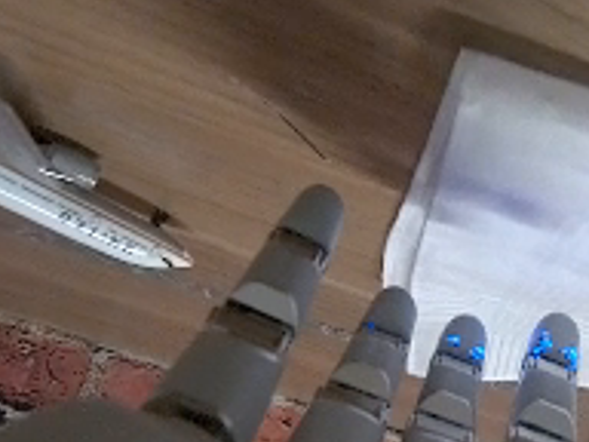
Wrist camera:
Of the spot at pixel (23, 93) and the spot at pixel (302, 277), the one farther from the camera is the spot at pixel (23, 93).
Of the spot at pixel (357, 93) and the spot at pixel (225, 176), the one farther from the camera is the spot at pixel (225, 176).
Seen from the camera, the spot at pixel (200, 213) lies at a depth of 11.7 in.
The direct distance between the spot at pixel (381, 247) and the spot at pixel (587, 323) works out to 3.6 in.
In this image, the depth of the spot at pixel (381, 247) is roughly 10.5 in.
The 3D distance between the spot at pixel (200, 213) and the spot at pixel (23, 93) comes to 2.8 in.
